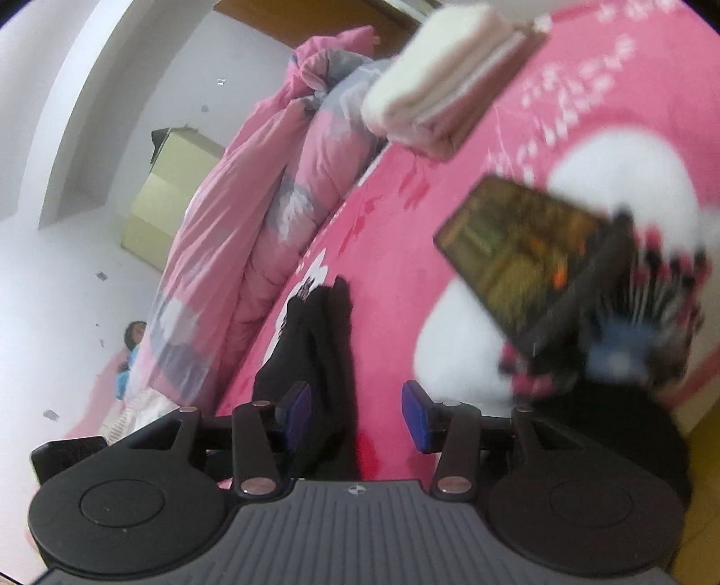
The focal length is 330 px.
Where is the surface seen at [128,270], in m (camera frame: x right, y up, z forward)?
(-1.776, 0.301, 2.165)

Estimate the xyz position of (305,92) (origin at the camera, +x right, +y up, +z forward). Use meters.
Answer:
(-0.147, 0.611, 0.801)

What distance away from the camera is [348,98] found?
0.699 metres

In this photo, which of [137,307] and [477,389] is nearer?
[477,389]

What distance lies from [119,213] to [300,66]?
8.876 feet

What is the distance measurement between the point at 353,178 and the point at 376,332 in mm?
615

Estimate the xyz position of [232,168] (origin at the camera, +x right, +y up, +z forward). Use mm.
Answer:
(-298, 333, 712)

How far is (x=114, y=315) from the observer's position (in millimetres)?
1784

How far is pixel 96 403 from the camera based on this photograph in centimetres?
128.8

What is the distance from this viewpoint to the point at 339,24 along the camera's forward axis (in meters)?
1.735

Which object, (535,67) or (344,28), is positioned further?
(344,28)

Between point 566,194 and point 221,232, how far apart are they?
75.6 cm

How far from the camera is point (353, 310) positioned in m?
0.344

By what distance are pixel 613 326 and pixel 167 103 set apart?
312.8 centimetres

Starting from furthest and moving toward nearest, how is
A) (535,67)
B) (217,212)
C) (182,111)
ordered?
(182,111)
(217,212)
(535,67)

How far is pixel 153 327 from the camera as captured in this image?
810 millimetres

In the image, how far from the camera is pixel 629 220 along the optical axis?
0.105 metres

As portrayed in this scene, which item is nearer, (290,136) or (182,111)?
(290,136)

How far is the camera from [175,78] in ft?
6.509

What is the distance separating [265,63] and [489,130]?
8.594ft

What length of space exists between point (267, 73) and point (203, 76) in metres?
0.552

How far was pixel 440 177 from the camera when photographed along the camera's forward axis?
33.7 cm

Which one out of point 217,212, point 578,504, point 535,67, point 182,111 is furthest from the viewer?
point 182,111
